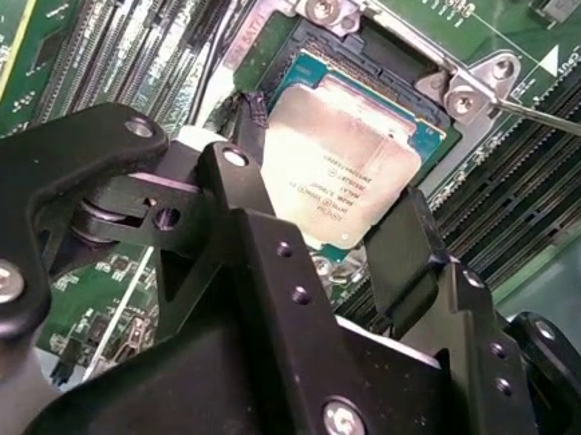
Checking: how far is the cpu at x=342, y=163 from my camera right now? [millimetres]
149 millimetres
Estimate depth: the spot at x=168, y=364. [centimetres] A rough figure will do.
7 centimetres
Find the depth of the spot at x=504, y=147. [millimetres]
160 millimetres
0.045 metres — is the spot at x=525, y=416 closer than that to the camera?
no
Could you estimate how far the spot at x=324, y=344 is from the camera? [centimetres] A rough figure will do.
7 centimetres
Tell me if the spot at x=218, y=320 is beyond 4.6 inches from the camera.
no
